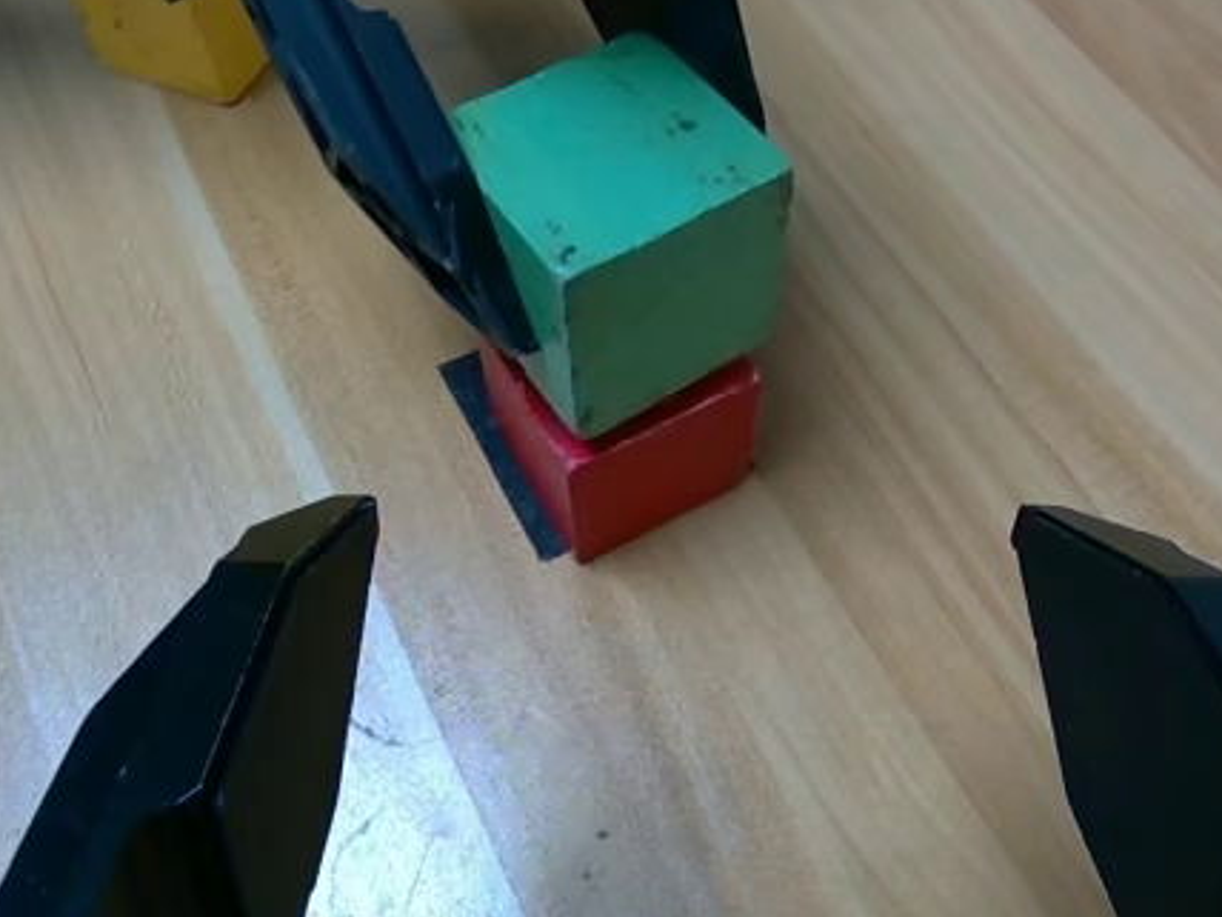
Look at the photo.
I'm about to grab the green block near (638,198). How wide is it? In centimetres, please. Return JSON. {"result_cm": 4.4}
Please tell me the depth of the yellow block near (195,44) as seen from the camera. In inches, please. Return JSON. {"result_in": 10.7}
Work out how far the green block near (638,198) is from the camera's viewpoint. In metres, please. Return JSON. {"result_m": 0.166}
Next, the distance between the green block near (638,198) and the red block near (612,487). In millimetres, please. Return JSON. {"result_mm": 59}
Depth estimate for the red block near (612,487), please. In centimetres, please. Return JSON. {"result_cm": 20.7}
